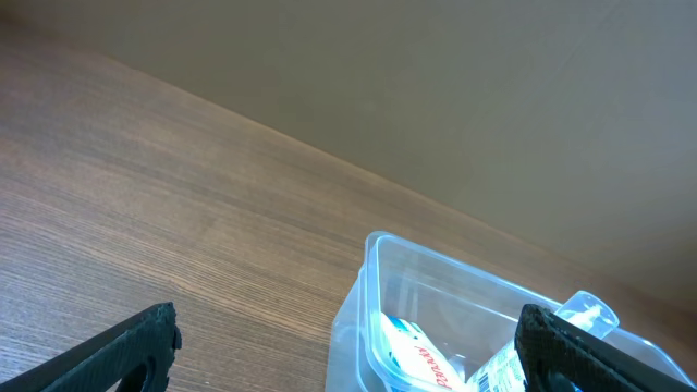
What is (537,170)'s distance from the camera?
61.6cm

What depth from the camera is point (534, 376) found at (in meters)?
0.087

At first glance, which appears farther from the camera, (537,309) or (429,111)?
(429,111)

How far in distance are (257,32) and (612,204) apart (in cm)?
68.2

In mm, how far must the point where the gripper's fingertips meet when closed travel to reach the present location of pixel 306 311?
234

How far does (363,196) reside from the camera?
0.549 metres

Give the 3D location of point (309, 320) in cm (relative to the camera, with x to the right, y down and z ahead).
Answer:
(-3.5, 10.8, 31.0)

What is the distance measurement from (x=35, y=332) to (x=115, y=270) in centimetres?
6.3

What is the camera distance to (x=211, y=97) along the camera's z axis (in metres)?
0.586

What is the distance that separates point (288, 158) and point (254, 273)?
0.252 meters

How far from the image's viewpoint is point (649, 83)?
533mm

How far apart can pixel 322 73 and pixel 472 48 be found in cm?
22.9

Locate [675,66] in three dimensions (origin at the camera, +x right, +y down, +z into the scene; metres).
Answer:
(0.483, -0.193, 0.519)

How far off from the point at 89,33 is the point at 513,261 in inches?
30.44

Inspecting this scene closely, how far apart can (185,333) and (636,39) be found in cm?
67.2

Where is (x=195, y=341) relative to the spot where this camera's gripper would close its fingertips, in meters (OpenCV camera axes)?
(-0.109, 0.069, 0.155)

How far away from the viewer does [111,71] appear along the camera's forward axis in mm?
526

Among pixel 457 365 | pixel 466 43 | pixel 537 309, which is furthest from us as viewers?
pixel 466 43

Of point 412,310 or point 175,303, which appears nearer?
point 175,303

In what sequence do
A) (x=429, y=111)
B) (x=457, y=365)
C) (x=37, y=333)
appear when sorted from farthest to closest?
(x=429, y=111) → (x=457, y=365) → (x=37, y=333)

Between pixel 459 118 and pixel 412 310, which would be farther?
pixel 459 118

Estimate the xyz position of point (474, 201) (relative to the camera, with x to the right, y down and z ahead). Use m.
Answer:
(0.231, 0.009, 0.656)

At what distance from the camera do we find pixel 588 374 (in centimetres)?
6.8

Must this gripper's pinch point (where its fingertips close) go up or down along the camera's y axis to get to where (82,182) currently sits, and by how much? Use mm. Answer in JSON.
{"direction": "up", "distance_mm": 47}

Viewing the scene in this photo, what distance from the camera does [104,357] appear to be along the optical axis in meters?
0.068

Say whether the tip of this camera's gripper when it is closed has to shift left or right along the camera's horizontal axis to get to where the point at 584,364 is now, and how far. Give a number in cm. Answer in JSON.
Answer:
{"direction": "right", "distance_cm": 4.7}

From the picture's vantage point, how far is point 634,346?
1.067ft
